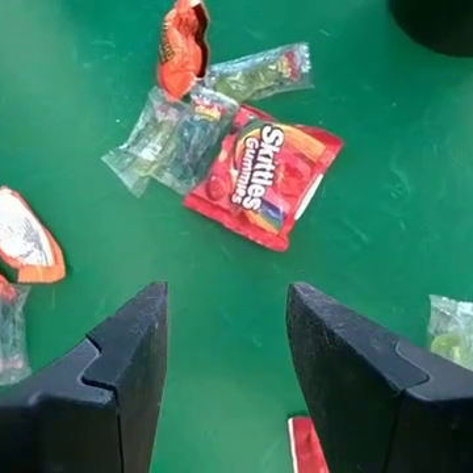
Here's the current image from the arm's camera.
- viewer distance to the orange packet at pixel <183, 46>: 0.303 m
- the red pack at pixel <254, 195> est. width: 0.069 m
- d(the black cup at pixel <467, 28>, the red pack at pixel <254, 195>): 0.175 m
